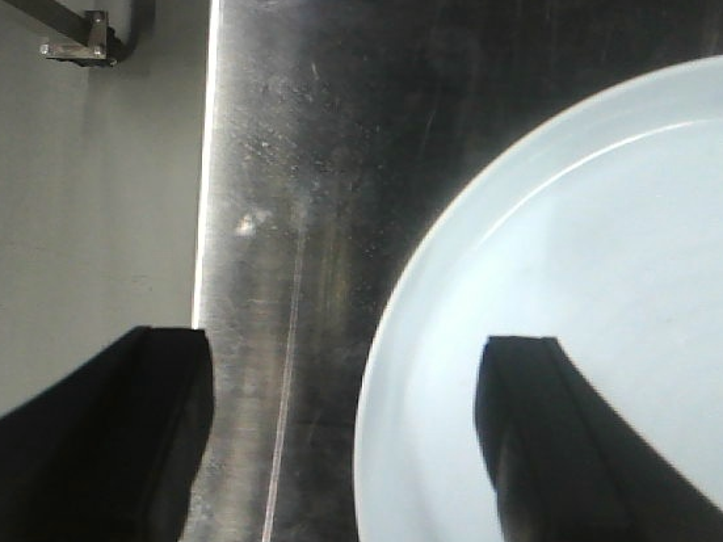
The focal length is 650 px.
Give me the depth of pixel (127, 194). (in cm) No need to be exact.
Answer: About 106 cm from the camera.
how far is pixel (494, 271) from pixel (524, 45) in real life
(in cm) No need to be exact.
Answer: I'd say 6 cm.
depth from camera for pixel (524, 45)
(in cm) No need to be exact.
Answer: Roughly 17 cm from the viewpoint.
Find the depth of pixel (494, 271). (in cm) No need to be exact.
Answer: Close to 17 cm.
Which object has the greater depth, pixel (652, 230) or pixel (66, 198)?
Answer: pixel (66, 198)
